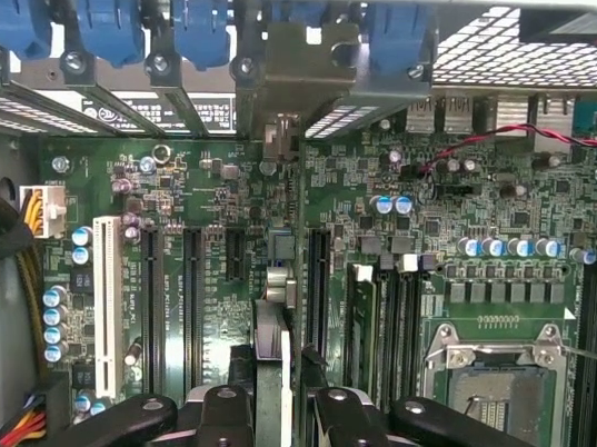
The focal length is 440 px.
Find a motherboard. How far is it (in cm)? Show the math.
Pixel: (428, 274)
Edges: (45, 257), (591, 297)
Size in the image = sqrt((591 - 45)^2 + (297 - 257)^2) = 547 px
Real size: about 27.8 cm
Depth = focal length * real size / size in the image = 440 * 27.8 / 547 = 22.4 cm
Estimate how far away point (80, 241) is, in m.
0.206
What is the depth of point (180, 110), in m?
0.142
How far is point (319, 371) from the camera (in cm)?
13.2
